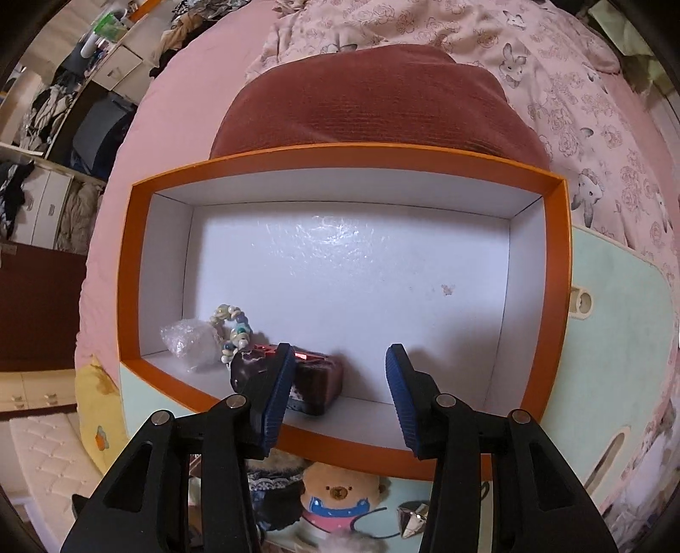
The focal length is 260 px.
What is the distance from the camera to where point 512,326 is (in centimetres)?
11.6

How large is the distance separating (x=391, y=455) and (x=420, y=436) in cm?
4.4

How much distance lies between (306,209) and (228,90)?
0.586m

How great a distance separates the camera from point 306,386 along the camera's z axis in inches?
4.98

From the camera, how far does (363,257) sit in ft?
0.501

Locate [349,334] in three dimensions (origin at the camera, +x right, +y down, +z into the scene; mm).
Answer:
(7, 29, 154)

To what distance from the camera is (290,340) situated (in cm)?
16.3

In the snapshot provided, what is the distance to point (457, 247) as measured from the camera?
13.8 cm

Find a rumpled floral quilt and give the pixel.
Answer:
(552, 64)

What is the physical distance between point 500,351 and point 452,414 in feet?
0.265

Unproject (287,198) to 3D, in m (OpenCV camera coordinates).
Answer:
(-0.032, -0.055, 0.158)

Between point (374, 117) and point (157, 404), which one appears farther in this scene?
point (157, 404)

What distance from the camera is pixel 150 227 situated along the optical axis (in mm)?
147

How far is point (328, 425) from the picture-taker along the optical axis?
4.76 inches

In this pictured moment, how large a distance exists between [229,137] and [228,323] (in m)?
0.162

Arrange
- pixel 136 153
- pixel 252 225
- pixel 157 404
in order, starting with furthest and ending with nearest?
1. pixel 136 153
2. pixel 157 404
3. pixel 252 225

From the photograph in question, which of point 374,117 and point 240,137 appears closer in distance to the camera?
point 374,117

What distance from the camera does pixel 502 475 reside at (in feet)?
0.163
